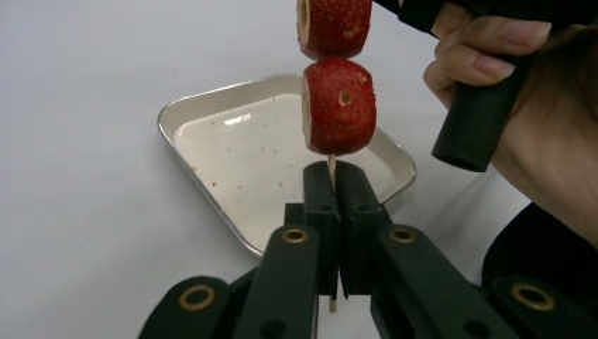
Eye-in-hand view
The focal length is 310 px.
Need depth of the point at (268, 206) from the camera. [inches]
Approximately 7.7 in
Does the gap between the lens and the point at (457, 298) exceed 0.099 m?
No
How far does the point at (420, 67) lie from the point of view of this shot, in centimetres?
Approximately 40.7 cm
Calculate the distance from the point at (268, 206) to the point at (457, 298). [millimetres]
Approximately 152 mm
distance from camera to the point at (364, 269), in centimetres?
Approximately 7.7 cm
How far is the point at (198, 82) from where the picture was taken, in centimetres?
Approximately 27.5 cm
